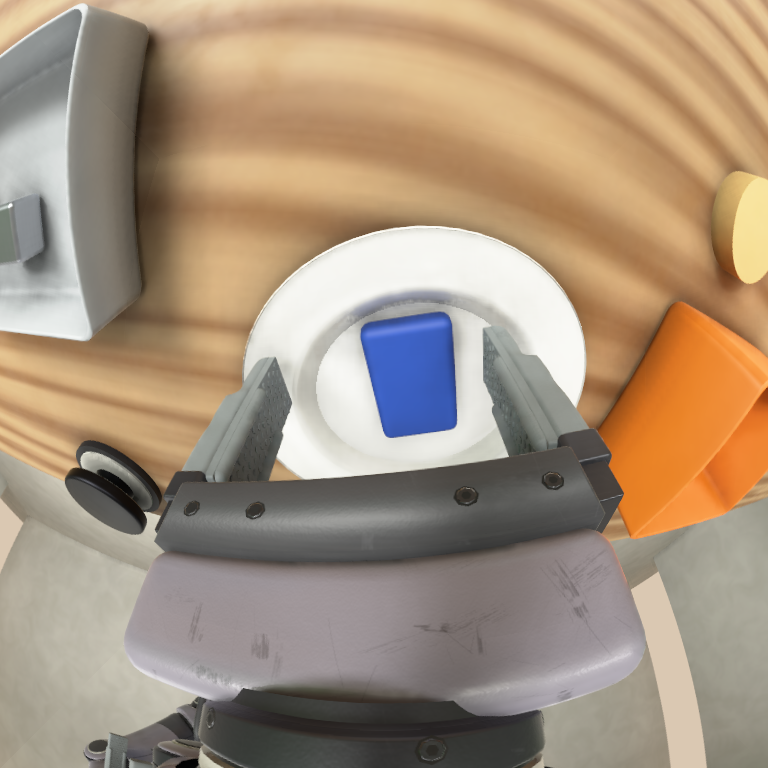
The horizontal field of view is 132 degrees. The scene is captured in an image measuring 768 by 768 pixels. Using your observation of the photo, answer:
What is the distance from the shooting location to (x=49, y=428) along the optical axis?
0.742 feet

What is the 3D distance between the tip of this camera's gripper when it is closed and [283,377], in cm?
5.5

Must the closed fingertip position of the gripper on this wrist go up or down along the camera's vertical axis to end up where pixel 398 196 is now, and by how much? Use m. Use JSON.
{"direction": "up", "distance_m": 0.075}

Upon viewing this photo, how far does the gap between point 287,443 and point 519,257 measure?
0.168 meters

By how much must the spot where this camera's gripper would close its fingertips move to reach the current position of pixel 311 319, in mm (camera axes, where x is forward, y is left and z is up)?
(-2, 33, 22)

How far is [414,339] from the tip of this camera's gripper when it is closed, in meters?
0.021

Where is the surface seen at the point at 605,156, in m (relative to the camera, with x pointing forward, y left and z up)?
(0.111, -0.109, 0.112)

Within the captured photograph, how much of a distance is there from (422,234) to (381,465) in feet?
0.514

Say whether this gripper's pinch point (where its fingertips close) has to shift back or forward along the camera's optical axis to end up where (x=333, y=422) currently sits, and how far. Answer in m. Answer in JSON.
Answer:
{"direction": "forward", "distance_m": 0.053}

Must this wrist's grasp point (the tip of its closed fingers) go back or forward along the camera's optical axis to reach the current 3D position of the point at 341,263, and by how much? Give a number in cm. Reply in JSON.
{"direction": "back", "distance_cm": 1.9}

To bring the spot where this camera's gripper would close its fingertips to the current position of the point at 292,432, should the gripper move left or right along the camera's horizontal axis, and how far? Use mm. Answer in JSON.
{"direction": "left", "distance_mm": 55}

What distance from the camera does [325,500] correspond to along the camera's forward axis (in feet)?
0.209

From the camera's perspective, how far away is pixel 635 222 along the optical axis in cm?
13.0

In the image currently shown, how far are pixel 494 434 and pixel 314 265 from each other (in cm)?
15.5

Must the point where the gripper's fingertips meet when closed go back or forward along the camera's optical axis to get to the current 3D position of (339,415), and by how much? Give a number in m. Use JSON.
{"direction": "forward", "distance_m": 0.050}

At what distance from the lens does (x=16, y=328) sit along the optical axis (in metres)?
0.105

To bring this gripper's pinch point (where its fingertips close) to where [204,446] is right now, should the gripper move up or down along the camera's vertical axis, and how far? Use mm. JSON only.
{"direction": "down", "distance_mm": 29}

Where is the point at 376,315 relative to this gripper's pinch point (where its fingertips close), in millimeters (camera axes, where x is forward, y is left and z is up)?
(9, 2, 26)

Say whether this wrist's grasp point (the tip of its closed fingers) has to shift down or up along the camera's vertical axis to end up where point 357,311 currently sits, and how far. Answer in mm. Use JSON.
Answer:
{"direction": "up", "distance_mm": 26}

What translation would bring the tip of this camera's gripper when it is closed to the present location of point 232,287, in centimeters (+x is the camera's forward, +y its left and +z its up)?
(0.2, 7.7, 4.2)
